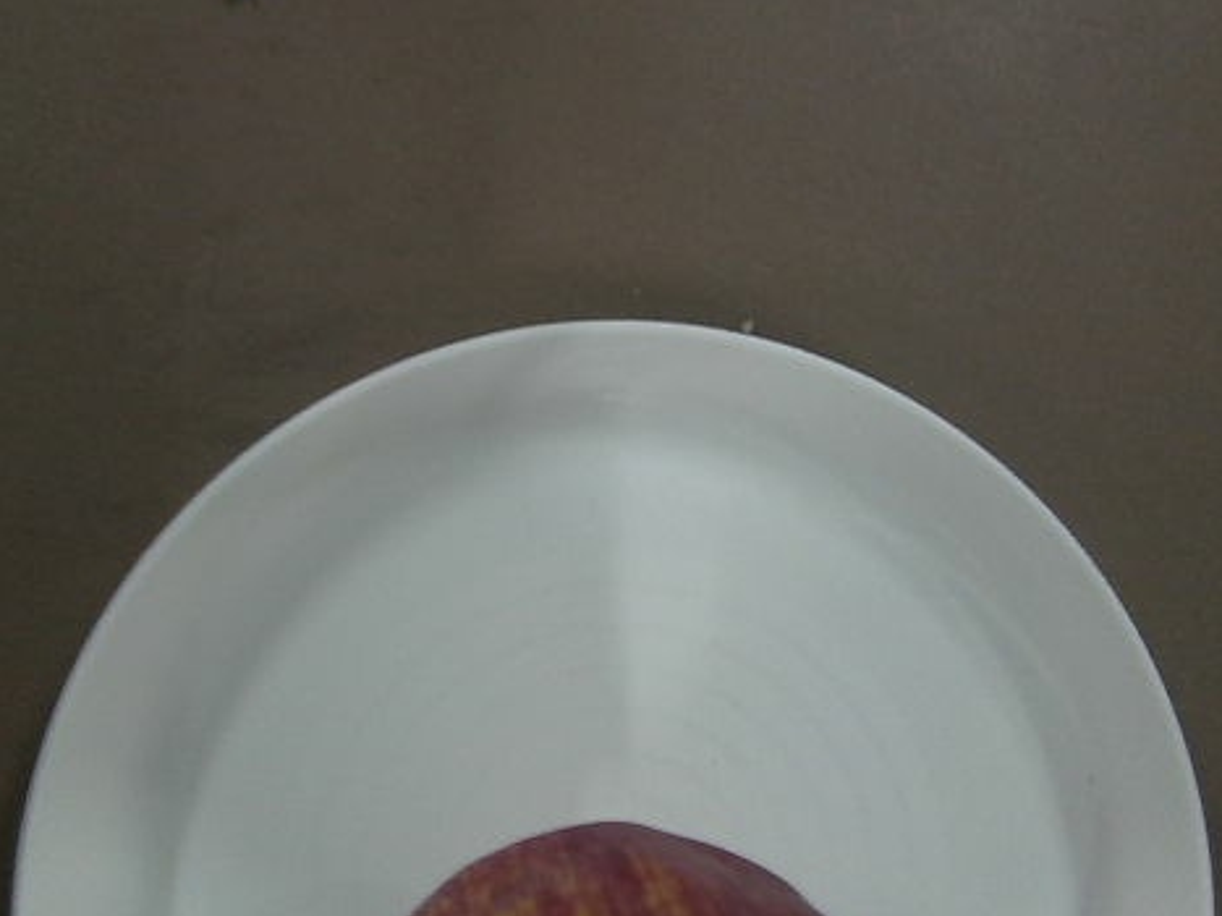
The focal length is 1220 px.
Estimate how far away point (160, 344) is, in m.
0.21
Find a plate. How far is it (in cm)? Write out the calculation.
Position in the image: (684, 579)
Endpoints: (66, 692), (1163, 692)
Apparent size = 1163 - 66 = 1097 px
Actual size ~ 17.3 cm
Depth = focal length * actual size / apparent size = 1220 * 17.3 / 1097 = 19.2 cm
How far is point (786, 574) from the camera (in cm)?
20.6
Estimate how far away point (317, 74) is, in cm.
21.2
